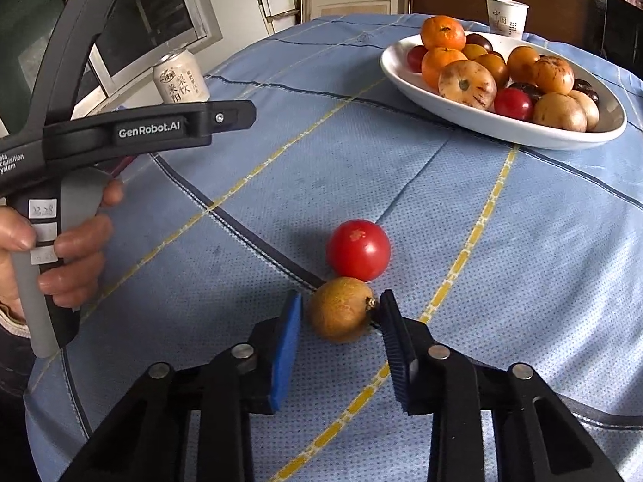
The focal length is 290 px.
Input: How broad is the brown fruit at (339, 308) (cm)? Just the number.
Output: 2.6
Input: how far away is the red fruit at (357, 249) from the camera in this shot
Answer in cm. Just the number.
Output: 12.2
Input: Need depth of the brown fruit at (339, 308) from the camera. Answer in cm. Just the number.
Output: 10.9
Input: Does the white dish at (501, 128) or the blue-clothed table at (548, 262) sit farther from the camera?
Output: white dish
